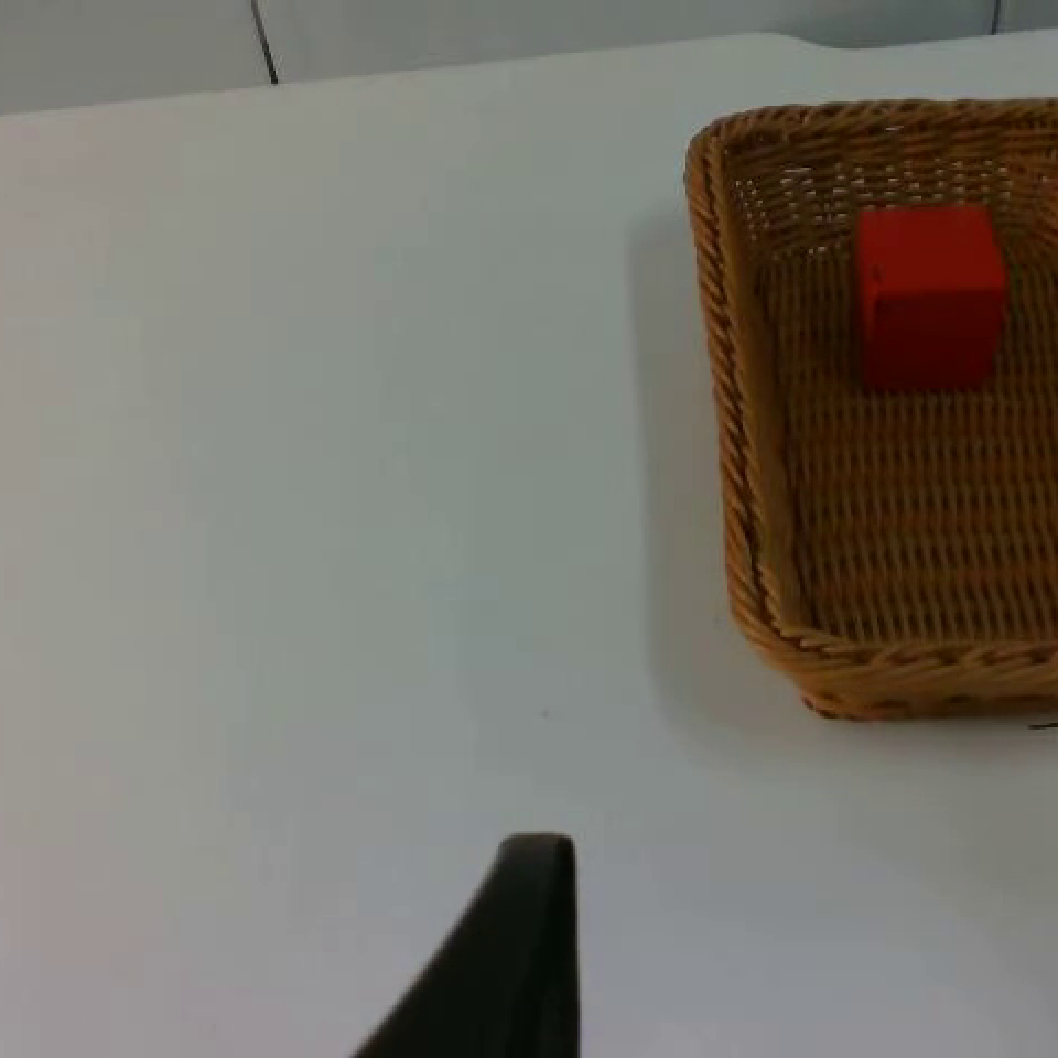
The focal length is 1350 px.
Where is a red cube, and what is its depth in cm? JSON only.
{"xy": [929, 296], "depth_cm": 50.5}
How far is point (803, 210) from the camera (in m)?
0.599
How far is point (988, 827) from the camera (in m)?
0.437
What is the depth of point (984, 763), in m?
0.451
